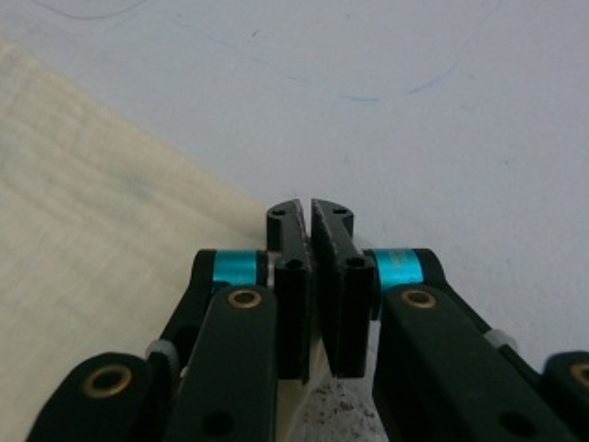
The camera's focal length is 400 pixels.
Input: What's the z-distance of the cloth seen at <13, 229> from the camera (inches)? Digits only.
Output: 4.7
Input: Going by depth from the camera, is the spot at <461, 194> the nearer one relative to the spot at <170, 105>?
Output: yes
Input: Guess how far the spot at <363, 398> is from the lens. (Unit: inches) Digits only.
Output: 3.6
Input: Please tell me the depth of the spot at <516, 170> as seen from the camera. (Unit: inches) Digits only.
Output: 5.1
